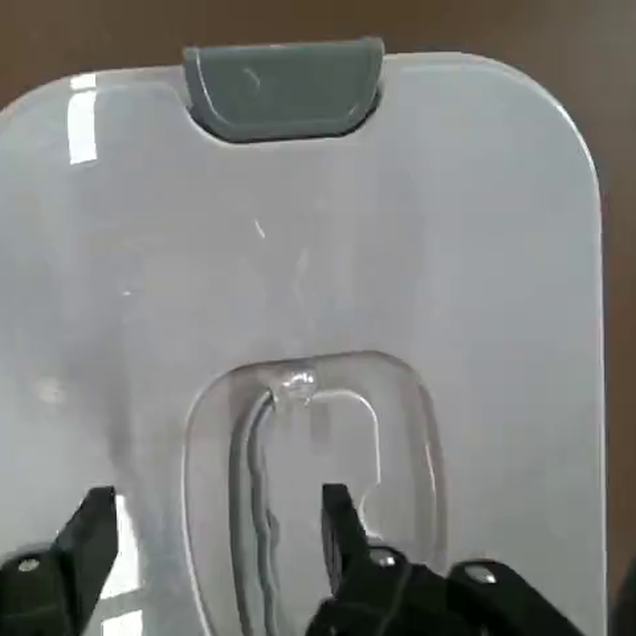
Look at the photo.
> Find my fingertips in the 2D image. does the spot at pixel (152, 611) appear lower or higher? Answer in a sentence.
In the 2D image, the spot at pixel (152, 611) appears lower than the fingertips.
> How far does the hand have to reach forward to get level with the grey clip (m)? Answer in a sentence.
In the gripper's forward direction, the gap from the tips to the grey clip measures 0.024 meters.
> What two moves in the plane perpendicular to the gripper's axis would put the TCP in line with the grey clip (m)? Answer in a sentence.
To line the gripper up with the grey clip, it should move 0.016 meters to the right and 0.126 meters up.
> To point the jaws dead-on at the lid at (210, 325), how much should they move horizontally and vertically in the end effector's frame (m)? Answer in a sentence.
Getting the TCP in line with the lid takes 0.006 meters to the left and 0.050 meters up.
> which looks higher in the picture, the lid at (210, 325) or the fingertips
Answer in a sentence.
The lid at (210, 325) is higher in the picture.
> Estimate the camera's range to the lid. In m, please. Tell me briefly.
The lid is at a depth of 0.176 meters.
